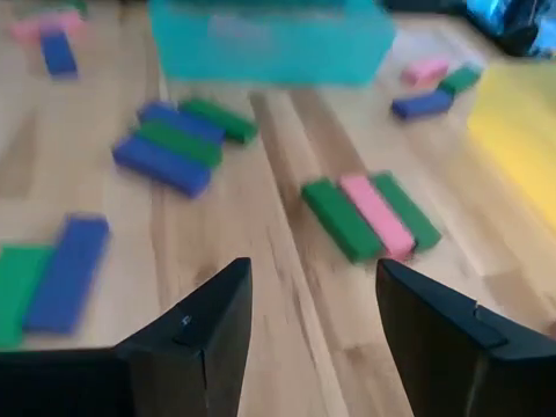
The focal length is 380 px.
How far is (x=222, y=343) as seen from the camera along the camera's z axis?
71 mm

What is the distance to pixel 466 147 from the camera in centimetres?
38.2

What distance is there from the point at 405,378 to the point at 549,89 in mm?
473

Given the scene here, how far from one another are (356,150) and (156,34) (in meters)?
0.217

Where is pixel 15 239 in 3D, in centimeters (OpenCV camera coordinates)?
(-17.1, 2.0, 24.8)

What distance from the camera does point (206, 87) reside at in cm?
39.3

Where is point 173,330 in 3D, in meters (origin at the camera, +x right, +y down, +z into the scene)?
(-0.018, 0.021, 0.065)

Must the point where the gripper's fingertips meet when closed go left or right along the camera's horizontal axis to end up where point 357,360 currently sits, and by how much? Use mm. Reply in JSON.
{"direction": "right", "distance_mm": 34}

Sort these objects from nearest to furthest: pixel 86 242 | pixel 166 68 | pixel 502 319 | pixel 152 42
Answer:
pixel 502 319, pixel 86 242, pixel 166 68, pixel 152 42

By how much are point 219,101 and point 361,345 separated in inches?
10.55

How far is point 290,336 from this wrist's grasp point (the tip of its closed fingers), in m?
0.131

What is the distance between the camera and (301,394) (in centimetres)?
20.5

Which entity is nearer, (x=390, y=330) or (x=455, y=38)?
(x=390, y=330)

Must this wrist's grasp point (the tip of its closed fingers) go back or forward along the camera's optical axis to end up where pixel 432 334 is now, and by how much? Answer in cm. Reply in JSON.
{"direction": "back", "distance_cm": 3.4}

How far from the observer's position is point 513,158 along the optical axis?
34.5 centimetres

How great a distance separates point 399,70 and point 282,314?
37.4cm

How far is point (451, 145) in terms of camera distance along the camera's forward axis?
1.251ft

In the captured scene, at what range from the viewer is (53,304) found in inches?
8.17

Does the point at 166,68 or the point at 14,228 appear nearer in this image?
the point at 14,228

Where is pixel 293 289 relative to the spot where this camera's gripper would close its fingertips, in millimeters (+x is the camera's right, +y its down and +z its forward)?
(-3, 34, 140)

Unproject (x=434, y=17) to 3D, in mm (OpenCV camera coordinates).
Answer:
(262, -318, 617)

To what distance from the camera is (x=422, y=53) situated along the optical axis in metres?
0.520

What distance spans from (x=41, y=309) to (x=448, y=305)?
210 millimetres

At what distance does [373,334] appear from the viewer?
234 millimetres

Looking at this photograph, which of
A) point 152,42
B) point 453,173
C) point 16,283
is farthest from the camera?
point 152,42

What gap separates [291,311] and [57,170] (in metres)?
0.208

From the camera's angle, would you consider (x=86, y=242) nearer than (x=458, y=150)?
Yes
